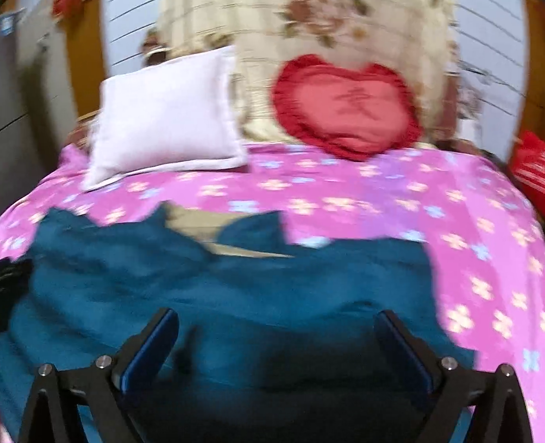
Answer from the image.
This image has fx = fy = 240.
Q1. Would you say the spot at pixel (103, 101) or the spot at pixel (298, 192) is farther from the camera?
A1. The spot at pixel (103, 101)

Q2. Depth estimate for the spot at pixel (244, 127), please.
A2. 64.9 cm

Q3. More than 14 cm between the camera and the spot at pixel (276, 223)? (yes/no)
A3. Yes

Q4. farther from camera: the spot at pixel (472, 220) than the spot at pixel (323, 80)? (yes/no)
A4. No

